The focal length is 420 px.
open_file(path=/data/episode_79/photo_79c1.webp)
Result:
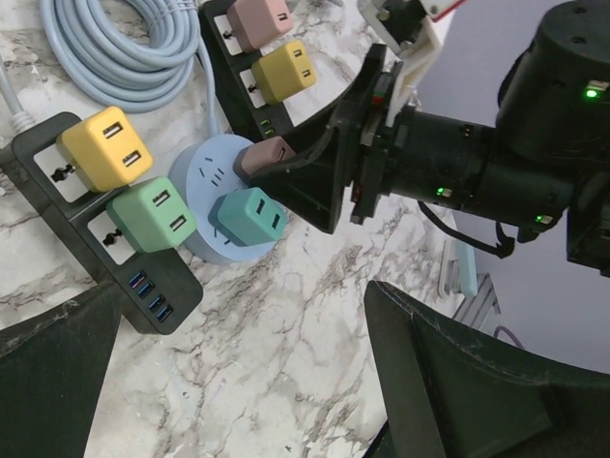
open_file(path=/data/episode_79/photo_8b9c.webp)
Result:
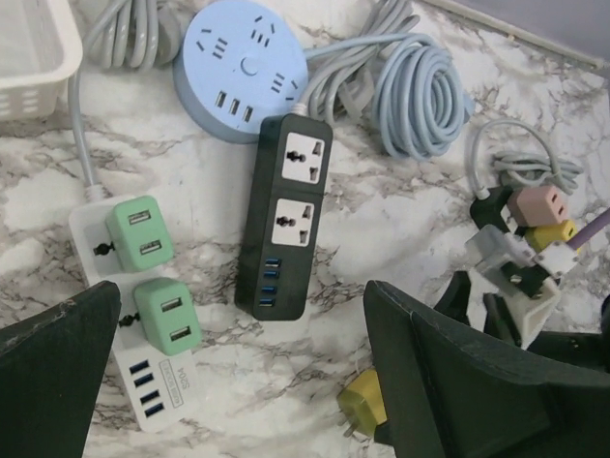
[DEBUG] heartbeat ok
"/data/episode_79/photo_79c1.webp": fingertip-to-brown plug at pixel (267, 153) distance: 7.7 in
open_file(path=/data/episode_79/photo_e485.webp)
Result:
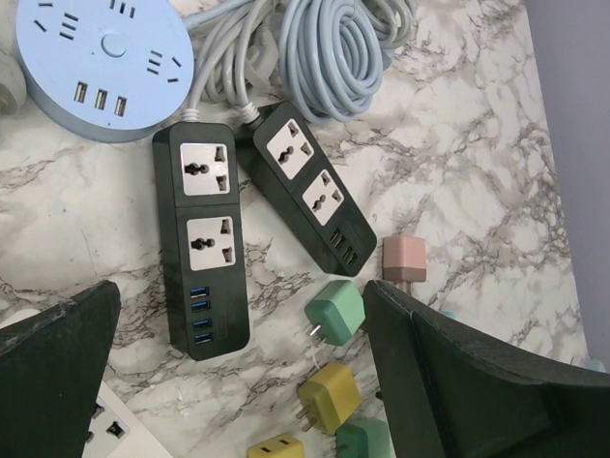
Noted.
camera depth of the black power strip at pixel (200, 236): 11.0 in
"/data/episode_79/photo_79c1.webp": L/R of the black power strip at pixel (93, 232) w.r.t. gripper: left
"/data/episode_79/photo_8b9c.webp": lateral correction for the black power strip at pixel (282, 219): right
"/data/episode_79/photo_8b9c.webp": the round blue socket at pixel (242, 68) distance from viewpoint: 12.9 in
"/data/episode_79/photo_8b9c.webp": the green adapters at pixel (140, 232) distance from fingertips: 4.4 in
